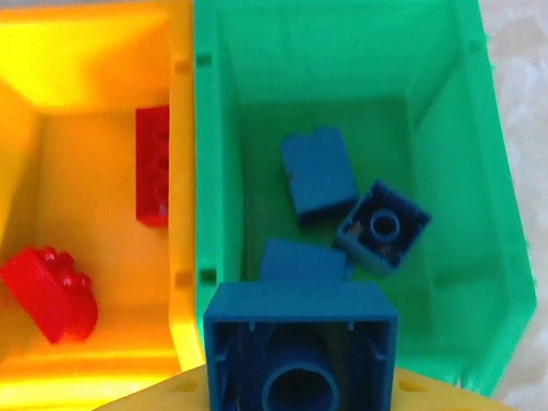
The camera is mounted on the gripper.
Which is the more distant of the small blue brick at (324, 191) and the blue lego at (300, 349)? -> The small blue brick.
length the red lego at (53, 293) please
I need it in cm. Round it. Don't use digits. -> Five centimetres.
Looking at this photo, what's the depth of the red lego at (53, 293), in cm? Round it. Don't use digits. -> Twenty centimetres.
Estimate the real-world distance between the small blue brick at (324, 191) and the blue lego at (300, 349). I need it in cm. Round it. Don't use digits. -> Fourteen centimetres.
